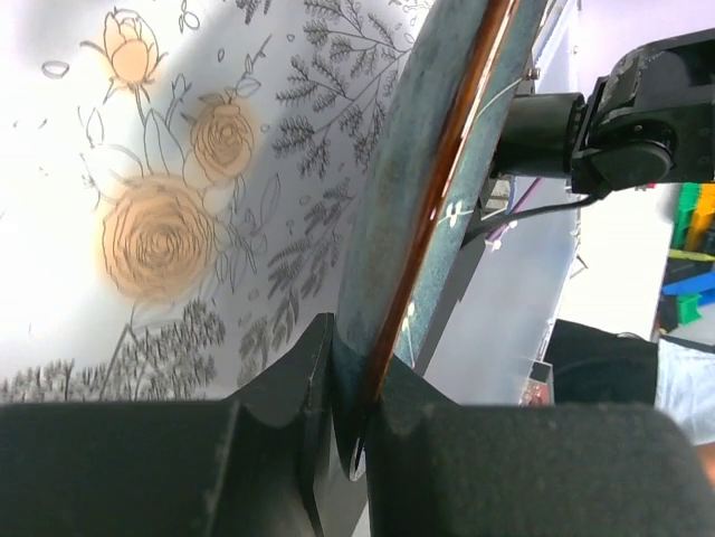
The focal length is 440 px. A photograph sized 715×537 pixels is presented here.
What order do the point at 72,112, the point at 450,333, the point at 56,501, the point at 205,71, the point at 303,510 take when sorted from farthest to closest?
the point at 450,333
the point at 205,71
the point at 72,112
the point at 303,510
the point at 56,501

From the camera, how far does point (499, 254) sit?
44.2cm

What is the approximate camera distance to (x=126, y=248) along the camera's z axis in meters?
0.133

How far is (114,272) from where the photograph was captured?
13.1 cm

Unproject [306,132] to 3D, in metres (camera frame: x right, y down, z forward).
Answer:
(-0.018, -0.060, 0.187)

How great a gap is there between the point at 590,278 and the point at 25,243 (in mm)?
2706

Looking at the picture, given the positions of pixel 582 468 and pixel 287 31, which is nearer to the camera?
pixel 582 468

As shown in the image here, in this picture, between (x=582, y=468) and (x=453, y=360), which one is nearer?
(x=582, y=468)

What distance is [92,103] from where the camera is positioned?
0.385ft

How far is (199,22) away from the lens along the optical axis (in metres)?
0.138

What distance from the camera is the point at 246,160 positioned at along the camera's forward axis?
163 mm

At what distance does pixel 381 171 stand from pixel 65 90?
87 millimetres

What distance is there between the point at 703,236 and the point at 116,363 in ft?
9.658

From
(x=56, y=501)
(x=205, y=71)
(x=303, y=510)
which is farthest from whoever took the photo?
(x=205, y=71)

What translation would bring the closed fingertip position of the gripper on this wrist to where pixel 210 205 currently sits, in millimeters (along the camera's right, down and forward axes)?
(-47, -42, 5)

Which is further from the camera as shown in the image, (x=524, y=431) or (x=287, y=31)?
(x=287, y=31)

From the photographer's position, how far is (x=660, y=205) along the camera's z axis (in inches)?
94.90

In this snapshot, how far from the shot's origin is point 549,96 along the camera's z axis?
318 mm

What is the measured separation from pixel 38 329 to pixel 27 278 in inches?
0.57

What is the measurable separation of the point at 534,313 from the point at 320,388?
23.88 inches

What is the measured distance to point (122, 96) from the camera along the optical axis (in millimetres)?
124

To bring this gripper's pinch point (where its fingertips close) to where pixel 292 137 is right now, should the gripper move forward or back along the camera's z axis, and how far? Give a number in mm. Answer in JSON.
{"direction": "forward", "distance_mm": 31}

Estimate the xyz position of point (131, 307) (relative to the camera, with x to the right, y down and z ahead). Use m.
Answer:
(-0.068, 0.011, 0.137)

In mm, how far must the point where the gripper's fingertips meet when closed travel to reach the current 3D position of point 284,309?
53

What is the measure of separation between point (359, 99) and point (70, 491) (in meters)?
0.208

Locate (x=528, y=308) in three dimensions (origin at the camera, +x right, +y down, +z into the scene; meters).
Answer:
(0.246, 0.048, 0.596)

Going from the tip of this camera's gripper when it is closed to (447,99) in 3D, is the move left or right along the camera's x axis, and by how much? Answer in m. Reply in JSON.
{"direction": "right", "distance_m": 0.020}
